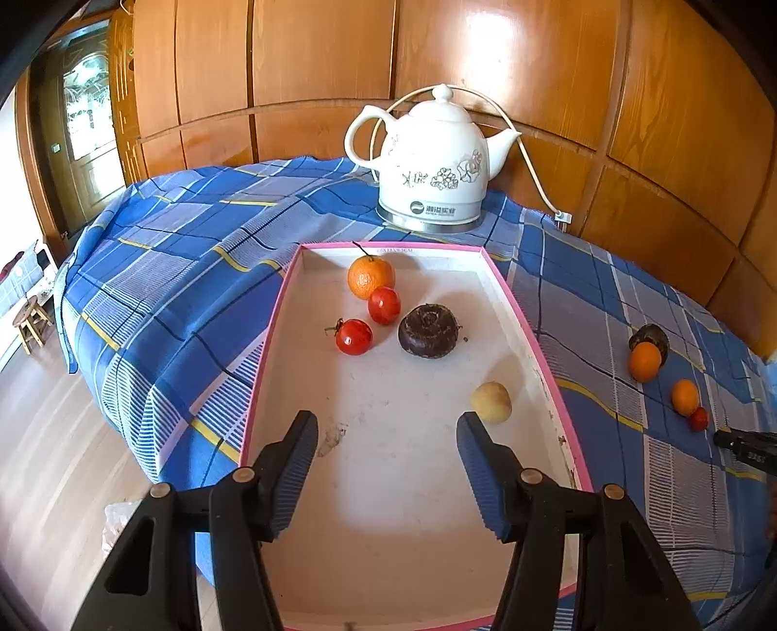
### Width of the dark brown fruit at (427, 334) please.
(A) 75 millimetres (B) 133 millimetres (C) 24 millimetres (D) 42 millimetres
D

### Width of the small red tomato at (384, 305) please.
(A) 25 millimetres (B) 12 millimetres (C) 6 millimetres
A

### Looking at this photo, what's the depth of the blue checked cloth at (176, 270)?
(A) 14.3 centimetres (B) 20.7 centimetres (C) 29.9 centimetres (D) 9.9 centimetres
C

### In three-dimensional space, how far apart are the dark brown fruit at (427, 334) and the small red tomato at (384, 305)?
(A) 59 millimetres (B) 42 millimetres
B

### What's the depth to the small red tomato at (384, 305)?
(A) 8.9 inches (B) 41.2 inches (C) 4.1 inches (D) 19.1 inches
A

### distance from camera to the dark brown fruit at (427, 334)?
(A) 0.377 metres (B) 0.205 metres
B

